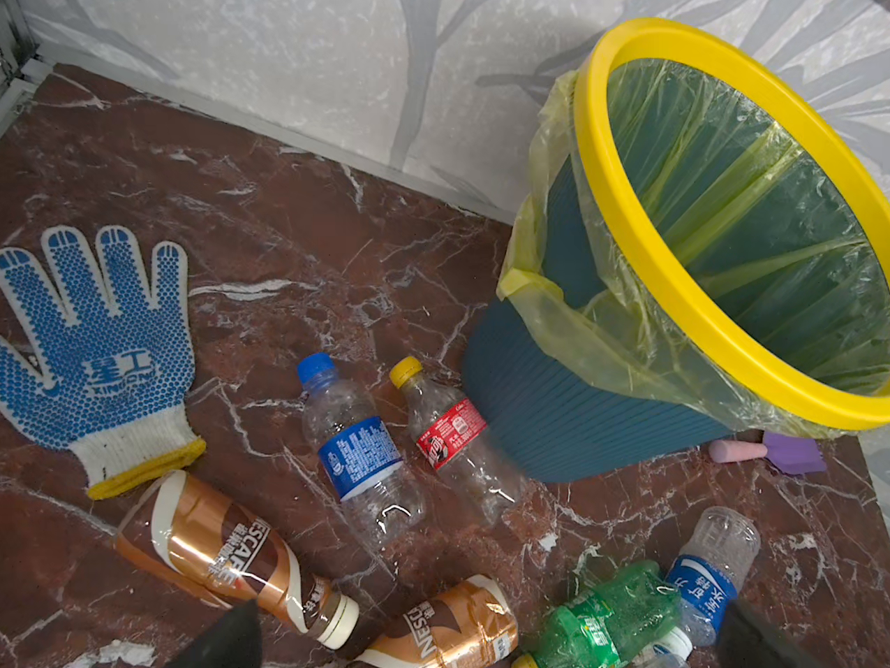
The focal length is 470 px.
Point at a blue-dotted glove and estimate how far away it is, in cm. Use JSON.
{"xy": [88, 352], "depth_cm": 36.9}
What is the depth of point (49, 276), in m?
0.384
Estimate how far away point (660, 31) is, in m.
0.310
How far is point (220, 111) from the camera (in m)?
0.517
